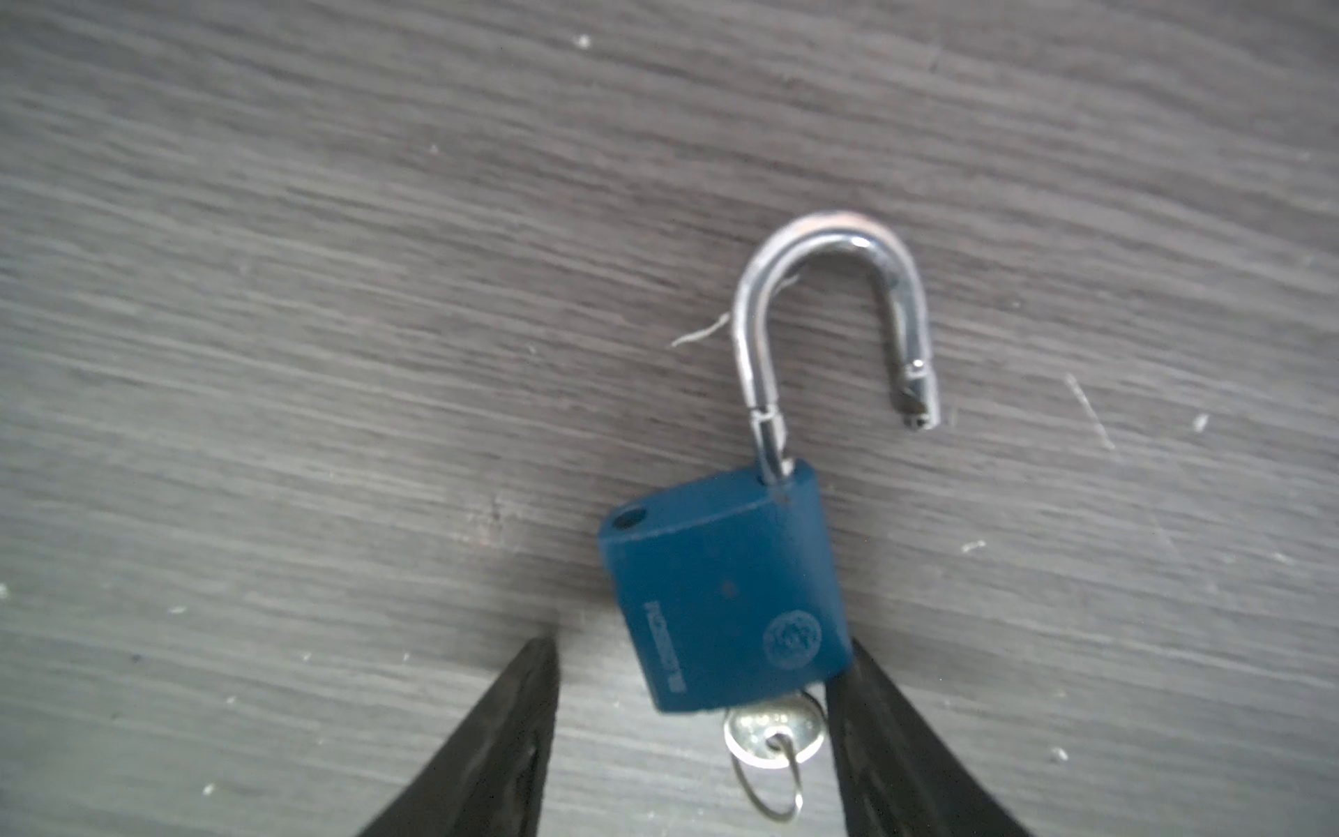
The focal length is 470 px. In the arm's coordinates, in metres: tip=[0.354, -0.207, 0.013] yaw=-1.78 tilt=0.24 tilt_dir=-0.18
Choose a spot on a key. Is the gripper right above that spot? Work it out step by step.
Key: at (775, 727)
Spot straight below the gripper: (683, 670)
Error right in the picture ≈ 0.017 m
Error up in the picture ≈ -0.009 m
Picture right, in the arm's axes = (cos(yaw), sin(yaw)) = (cos(-1.78), sin(-1.78)) = (-0.208, -0.978)
Picture up, in the arm's axes = (-sin(yaw), cos(yaw)) = (0.978, -0.208)
Move = error right × picture right + error up × picture up = 0.017 × (-0.208, -0.978) + (-0.009) × (0.978, -0.208) = (-0.012, -0.015) m
New position = tip + move = (0.354, -0.207) + (-0.012, -0.015) = (0.342, -0.222) m
Distance to move = √((-0.012)² + (-0.015)²) = 0.019 m
Lined up (within 0.02 m)? 0.019 < 0.02, so yes
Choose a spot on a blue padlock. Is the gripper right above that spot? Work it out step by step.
Blue padlock: at (724, 586)
Spot straight below the gripper: (683, 670)
Error right in the picture ≈ 0.007 m
Error up in the picture ≈ 0.026 m
Picture right, in the arm's axes = (cos(yaw), sin(yaw)) = (cos(-1.78), sin(-1.78)) = (-0.208, -0.978)
Picture up, in the arm's axes = (-sin(yaw), cos(yaw)) = (0.978, -0.208)
Move = error right × picture right + error up × picture up = 0.007 × (-0.208, -0.978) + 0.026 × (0.978, -0.208) = (0.024, -0.012) m
New position = tip + move = (0.354, -0.207) + (0.024, -0.012) = (0.378, -0.219) m
Distance to move = √(0.024² + (-0.012)²) = 0.027 m
Lined up (within 0.02 m)? 0.027 ≥ 0.02, so no
